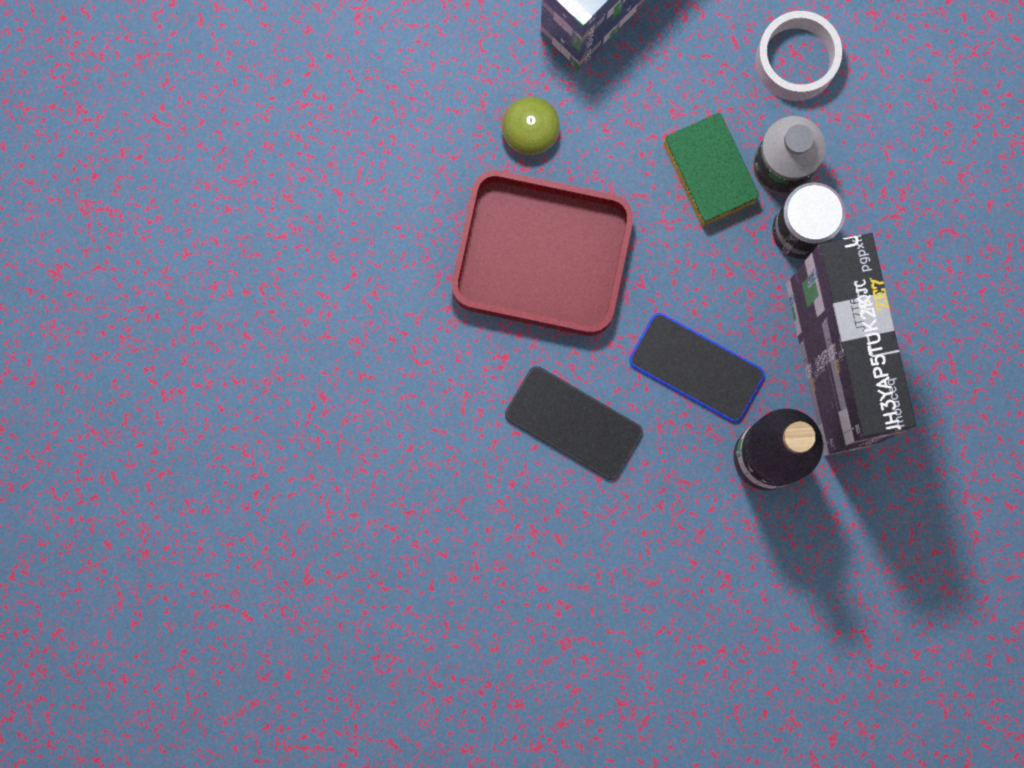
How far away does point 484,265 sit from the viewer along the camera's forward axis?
2618mm

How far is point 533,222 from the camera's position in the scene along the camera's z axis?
262.3 cm

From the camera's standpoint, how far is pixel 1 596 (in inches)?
101.85

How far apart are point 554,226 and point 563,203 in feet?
0.092

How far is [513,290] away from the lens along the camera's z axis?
2615 mm

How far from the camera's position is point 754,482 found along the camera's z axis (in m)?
2.539

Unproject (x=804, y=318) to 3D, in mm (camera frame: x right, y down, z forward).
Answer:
(317, -71, 2532)

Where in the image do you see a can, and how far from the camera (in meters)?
[808, 219], 2.502 meters

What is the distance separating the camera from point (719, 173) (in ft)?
8.507

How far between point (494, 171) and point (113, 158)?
43.2 cm

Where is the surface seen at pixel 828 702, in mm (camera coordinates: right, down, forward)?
(349, 351, 2574)

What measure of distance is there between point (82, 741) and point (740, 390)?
0.823 meters

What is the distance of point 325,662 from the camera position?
2.579 m

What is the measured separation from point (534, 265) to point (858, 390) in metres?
0.462

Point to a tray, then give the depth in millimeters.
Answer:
(542, 252), 2619 millimeters

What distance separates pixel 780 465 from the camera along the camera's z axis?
2383mm
